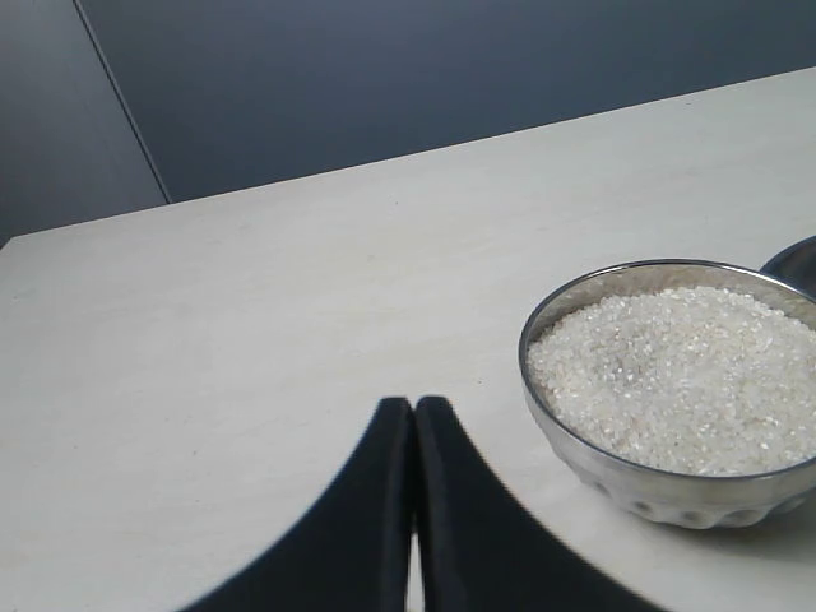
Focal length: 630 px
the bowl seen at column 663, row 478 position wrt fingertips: right 3.5 inches, down 2.9 inches and forward 3.3 inches
